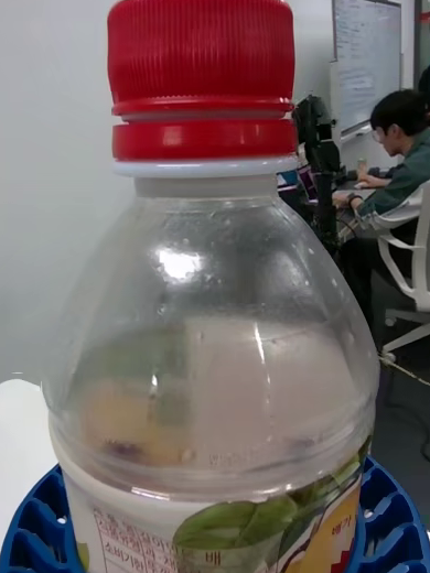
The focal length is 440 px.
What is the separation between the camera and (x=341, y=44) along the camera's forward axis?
9.977 feet

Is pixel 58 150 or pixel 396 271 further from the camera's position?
pixel 396 271

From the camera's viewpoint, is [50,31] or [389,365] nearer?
[50,31]

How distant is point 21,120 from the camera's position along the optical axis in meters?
1.524

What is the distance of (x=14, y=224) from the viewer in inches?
60.27

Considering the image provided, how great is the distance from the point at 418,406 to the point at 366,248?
2.721 ft

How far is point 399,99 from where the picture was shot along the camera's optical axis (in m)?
1.921

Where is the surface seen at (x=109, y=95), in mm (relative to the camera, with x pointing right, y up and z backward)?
(-438, 795, -1826)

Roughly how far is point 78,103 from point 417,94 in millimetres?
1426

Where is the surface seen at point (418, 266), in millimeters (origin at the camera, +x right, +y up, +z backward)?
(875, 87, -1867)

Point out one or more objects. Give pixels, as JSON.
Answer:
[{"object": "red cap", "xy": [201, 72]}]

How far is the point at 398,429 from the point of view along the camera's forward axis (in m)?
1.738

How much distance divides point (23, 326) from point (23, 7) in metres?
1.109

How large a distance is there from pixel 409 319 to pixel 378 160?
197.5 cm

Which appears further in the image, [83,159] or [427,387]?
[427,387]

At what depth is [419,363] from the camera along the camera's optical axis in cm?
211.2

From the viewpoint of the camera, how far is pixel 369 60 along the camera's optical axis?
3527 mm

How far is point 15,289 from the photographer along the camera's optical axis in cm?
155.2
